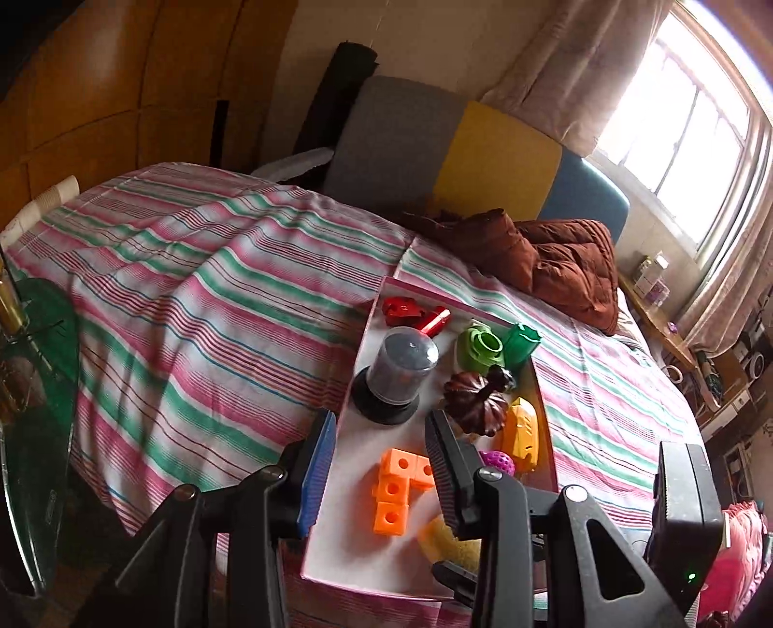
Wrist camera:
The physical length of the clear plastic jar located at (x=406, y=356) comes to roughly 2 in.
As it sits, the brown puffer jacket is 6 in tall.
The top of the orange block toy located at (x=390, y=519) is 1 in above the bed.
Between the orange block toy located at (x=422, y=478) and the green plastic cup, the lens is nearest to the orange block toy.
